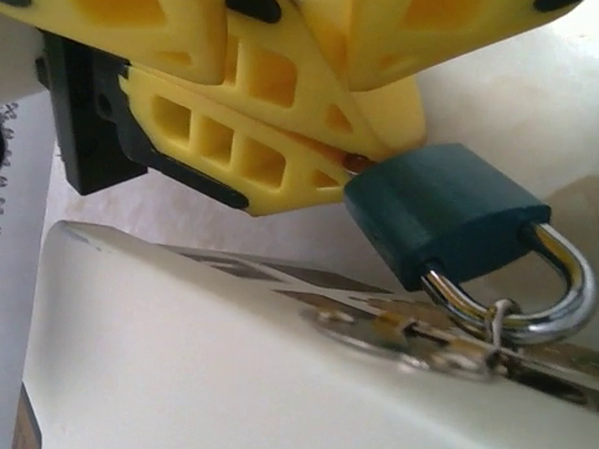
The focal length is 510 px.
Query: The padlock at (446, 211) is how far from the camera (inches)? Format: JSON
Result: {"value_in": 2.9}
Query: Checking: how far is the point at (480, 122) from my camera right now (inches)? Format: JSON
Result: {"value_in": 5.2}
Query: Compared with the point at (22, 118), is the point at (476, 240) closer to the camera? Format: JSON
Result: {"value": true}
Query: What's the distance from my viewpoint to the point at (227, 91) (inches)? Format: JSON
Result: {"value_in": 4.1}
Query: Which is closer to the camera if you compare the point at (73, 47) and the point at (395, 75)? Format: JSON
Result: {"value": "point at (395, 75)"}
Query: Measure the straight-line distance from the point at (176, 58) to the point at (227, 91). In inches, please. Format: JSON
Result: {"value_in": 1.0}
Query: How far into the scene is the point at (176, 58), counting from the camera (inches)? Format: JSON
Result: {"value_in": 3.2}
